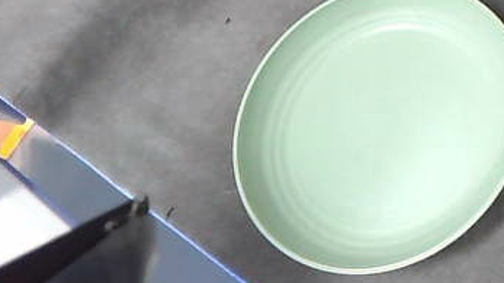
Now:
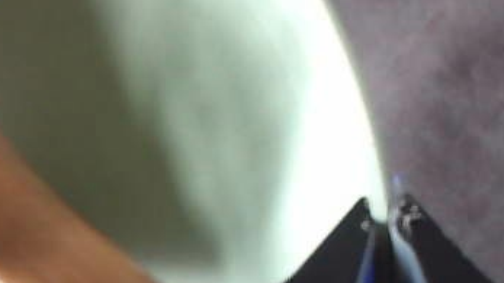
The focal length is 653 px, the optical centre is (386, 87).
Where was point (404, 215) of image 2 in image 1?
on the gripper
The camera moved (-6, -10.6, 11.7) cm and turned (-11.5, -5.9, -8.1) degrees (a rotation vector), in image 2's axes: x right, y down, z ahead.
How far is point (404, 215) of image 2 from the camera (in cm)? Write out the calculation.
Match in image 1: it moves with the camera, so can't triangulate
Depth by eye ≈ 12.0 cm
